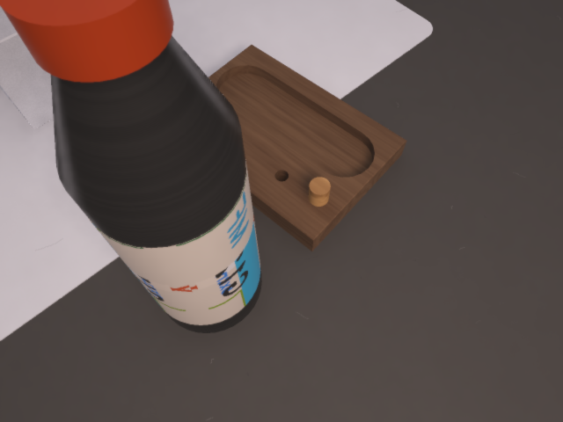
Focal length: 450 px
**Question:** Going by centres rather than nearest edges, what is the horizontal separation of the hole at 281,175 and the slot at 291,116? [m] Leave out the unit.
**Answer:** 0.042

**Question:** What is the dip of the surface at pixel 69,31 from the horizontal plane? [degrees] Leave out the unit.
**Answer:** 90

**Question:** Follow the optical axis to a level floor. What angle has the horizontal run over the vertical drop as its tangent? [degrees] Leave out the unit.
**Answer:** 29

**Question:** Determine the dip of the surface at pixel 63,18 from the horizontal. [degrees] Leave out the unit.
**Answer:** 0

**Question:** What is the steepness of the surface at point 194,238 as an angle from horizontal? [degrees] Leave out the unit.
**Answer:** 89

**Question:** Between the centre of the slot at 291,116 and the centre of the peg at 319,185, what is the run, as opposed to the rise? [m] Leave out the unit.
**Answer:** 0.057

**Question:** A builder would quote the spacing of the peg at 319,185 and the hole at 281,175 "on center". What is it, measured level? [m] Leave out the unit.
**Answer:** 0.024

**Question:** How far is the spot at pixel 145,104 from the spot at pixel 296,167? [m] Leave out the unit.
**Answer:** 0.151

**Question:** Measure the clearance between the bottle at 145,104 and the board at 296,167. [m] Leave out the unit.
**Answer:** 0.020

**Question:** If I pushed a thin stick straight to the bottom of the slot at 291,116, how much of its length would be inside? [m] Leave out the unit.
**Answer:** 0.007

